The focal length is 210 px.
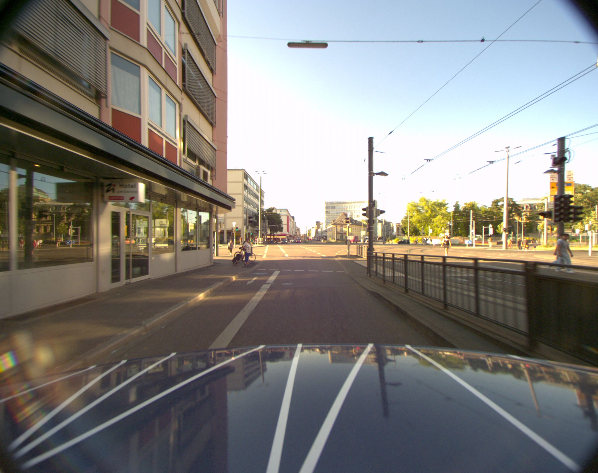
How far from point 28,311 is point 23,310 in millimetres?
89

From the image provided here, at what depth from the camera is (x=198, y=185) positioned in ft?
27.1

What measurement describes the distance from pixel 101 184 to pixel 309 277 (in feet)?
24.0

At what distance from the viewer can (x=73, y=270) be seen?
201 inches

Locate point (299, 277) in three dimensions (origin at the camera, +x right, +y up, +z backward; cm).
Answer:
(-2, -172, -942)

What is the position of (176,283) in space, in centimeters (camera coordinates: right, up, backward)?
(-442, -158, -752)

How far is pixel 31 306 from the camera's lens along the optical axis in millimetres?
4092

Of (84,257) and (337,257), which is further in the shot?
(337,257)

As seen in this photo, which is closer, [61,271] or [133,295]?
[61,271]

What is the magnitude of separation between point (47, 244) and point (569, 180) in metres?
32.1

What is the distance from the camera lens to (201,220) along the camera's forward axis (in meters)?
11.7

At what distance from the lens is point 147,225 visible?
7.14m

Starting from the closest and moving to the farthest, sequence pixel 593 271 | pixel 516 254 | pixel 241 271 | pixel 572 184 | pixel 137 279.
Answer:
pixel 137 279 < pixel 241 271 < pixel 593 271 < pixel 572 184 < pixel 516 254

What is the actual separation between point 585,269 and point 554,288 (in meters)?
10.8

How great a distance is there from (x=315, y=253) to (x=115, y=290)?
62.7ft

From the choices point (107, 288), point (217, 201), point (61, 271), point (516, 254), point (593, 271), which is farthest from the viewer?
point (516, 254)

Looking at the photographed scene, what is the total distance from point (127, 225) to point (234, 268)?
20.7 feet

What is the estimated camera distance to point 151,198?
23.9 feet

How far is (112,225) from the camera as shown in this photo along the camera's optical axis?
19.0 ft

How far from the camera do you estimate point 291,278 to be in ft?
29.6

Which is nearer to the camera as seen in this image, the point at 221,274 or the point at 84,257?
the point at 84,257

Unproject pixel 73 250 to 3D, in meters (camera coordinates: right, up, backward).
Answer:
(-5.56, -0.29, -5.14)

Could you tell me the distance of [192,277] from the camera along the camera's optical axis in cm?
881
